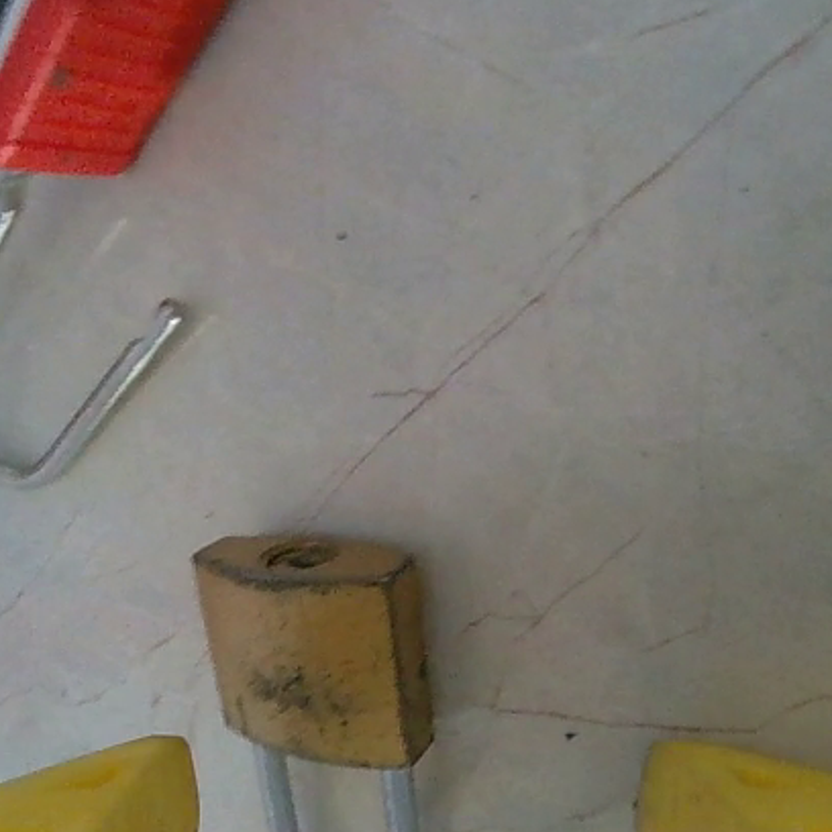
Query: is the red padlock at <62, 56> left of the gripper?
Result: yes
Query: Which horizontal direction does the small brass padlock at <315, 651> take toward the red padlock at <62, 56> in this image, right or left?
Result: left
